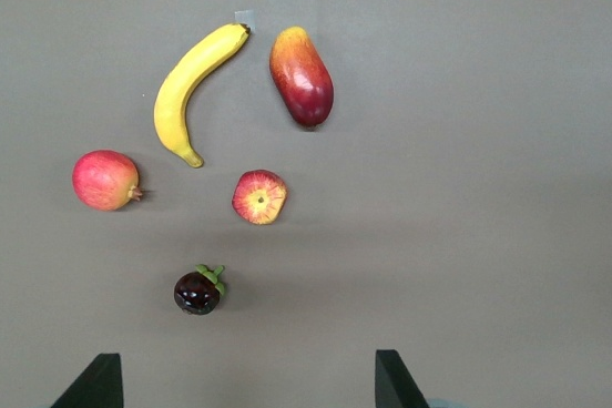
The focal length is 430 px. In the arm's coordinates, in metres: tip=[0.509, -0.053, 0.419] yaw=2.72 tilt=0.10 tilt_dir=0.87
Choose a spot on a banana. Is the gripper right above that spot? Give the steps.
Banana: pixel (224, 41)
Going straight down, the gripper lands at: (278, 194)
Gap right in the picture ~ -0.062 m
Gap up in the picture ~ 0.186 m
Picture right, in the arm's axes = (cos(yaw), sin(yaw)) = (cos(2.72), sin(2.72)) = (-0.912, 0.409)
Picture up, in the arm's axes = (-sin(yaw), cos(yaw)) = (-0.409, -0.912)
Move = gap right * picture right + gap up * picture up = -0.062 * (-0.912, 0.409) + 0.186 * (-0.409, -0.912) = (-0.020, -0.195) m
New position = tip + move = (0.509, -0.053) + (-0.020, -0.195) = (0.489, -0.248) m
Length of the move = sqrt((-0.020)**2 + (-0.195)**2) = 0.196 m
Lined up (within 0.02 m)? 0.196 >= 0.02, so no
